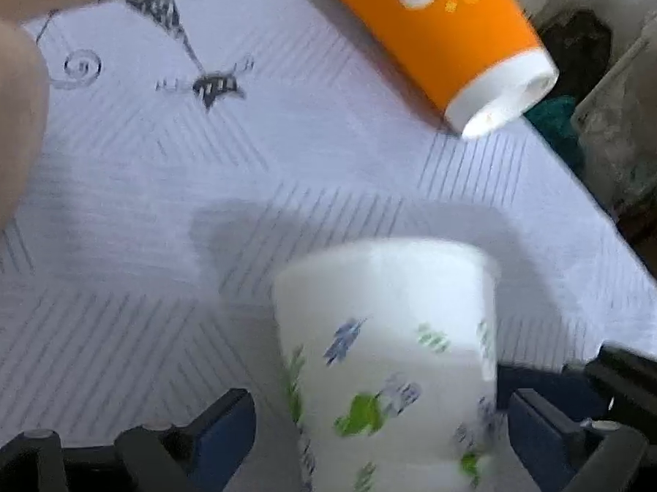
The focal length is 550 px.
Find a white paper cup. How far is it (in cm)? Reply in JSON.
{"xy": [388, 326], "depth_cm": 13.8}
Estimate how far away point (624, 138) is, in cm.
93.4
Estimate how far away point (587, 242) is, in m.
0.28
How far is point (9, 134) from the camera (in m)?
0.14
